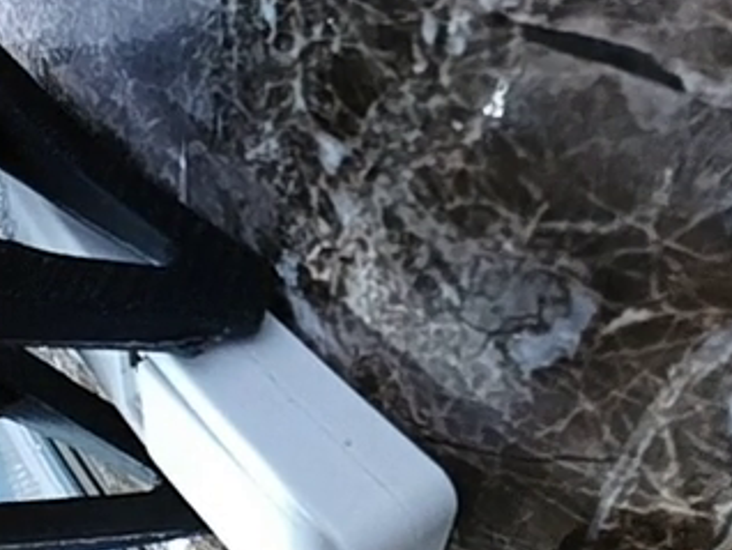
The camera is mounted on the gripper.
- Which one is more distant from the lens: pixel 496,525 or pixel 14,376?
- Pixel 14,376.
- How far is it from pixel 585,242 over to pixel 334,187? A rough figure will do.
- 4 centimetres.
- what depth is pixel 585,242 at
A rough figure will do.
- 7 centimetres.
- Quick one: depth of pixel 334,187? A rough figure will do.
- 10 centimetres.
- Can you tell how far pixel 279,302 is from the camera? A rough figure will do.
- 13 centimetres.
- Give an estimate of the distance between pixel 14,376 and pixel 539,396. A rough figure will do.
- 12 centimetres.
